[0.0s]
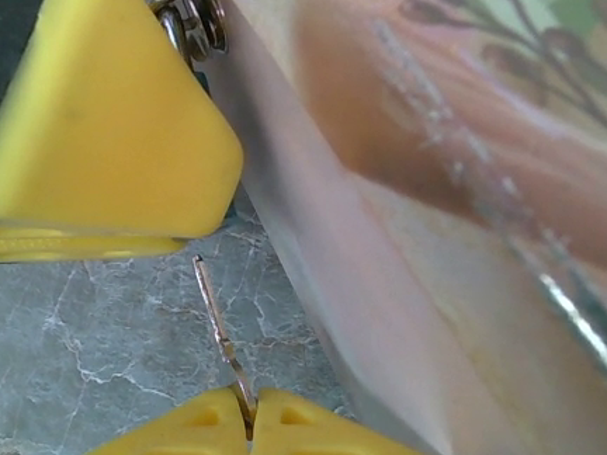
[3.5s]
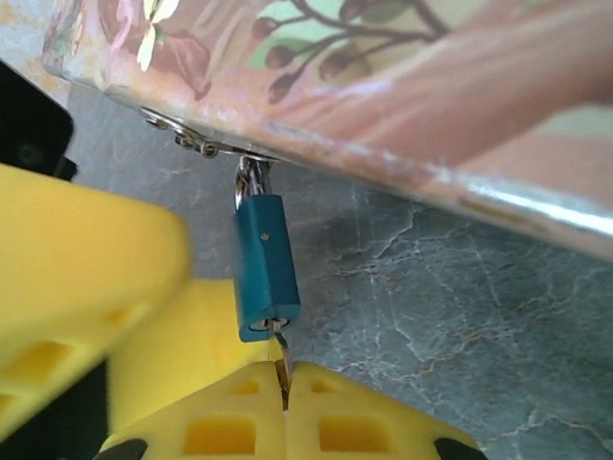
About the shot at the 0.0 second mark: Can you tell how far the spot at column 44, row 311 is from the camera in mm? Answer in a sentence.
The spot at column 44, row 311 is at a depth of 187 mm.
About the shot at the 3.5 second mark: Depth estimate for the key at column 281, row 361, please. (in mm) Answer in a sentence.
Relative to the camera, the key at column 281, row 361 sits at a depth of 91 mm.
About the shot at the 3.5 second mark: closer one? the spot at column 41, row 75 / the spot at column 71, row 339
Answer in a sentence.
In the comparison between the spot at column 41, row 75 and the spot at column 71, row 339, the closer to the camera is the spot at column 71, row 339.
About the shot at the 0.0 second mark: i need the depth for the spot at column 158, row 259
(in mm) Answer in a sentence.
From where the picture was taken, the spot at column 158, row 259 is about 186 mm away.
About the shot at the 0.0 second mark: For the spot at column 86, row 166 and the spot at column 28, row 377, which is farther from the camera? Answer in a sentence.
When the spot at column 86, row 166 and the spot at column 28, row 377 are compared by camera distance, the farther is the spot at column 28, row 377.
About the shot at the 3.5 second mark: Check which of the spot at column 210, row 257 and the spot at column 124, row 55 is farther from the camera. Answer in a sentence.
Of the spot at column 210, row 257 and the spot at column 124, row 55, the camera is farther from the spot at column 210, row 257.
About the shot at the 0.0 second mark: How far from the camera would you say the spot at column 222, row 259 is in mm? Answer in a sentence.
Measured from the camera, the spot at column 222, row 259 is 181 mm away.
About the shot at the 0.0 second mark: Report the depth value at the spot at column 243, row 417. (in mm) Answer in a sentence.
In camera coordinates, the spot at column 243, row 417 has a depth of 81 mm.
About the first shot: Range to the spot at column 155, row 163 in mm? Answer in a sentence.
Looking through the camera, the spot at column 155, row 163 is about 70 mm away.
